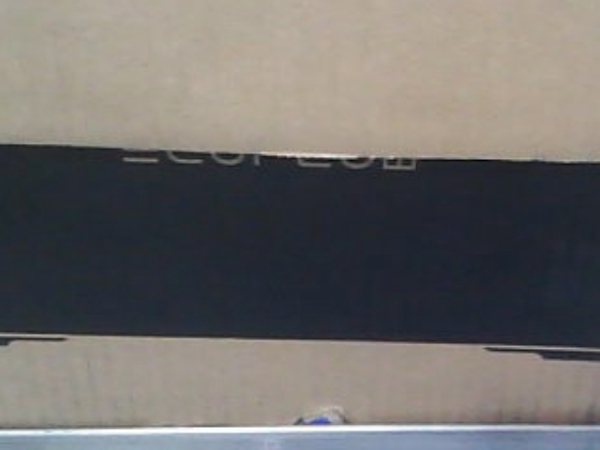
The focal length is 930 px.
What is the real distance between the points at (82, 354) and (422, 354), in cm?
11.0
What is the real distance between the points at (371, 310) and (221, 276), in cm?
4.8
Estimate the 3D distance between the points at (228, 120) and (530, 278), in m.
0.105
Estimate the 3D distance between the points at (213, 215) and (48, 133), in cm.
5.2
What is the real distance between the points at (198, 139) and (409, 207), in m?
0.066
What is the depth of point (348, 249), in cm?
28.4
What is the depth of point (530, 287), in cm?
29.1
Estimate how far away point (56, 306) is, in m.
0.294
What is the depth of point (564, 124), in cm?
24.7
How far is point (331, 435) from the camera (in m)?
0.317
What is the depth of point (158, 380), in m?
0.308
